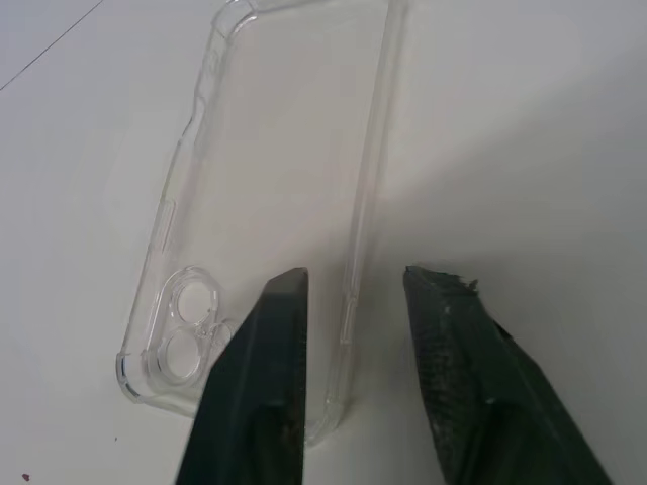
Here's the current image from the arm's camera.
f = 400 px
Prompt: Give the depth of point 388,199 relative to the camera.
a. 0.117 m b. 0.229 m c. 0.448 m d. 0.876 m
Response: a

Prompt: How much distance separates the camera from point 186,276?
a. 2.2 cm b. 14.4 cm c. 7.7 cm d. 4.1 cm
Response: b

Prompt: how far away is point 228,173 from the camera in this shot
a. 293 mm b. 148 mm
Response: b

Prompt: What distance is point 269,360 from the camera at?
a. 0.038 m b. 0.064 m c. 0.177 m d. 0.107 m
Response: b

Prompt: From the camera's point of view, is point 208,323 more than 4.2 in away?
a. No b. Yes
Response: b

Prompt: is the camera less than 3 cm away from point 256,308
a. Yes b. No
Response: b

